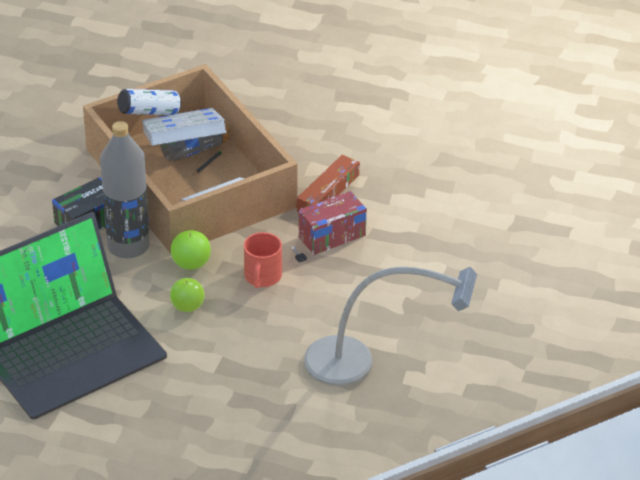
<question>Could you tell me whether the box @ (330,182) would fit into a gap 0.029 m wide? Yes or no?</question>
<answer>no</answer>
